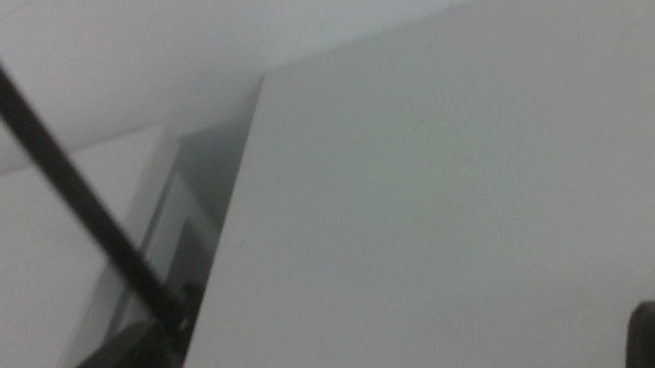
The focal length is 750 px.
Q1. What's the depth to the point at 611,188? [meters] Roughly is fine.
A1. 0.40

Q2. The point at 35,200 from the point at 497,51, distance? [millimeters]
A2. 407

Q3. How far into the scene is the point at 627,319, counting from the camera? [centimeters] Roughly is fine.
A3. 33

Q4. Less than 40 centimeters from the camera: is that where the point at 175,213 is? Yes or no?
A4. no

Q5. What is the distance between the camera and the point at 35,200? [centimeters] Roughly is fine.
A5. 66

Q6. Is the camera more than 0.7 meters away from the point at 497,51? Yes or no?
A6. no

